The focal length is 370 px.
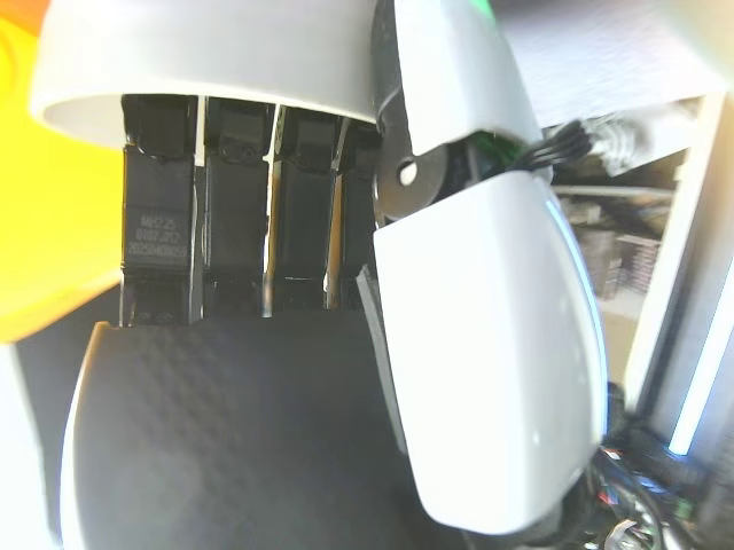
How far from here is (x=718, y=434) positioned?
1.061 ft
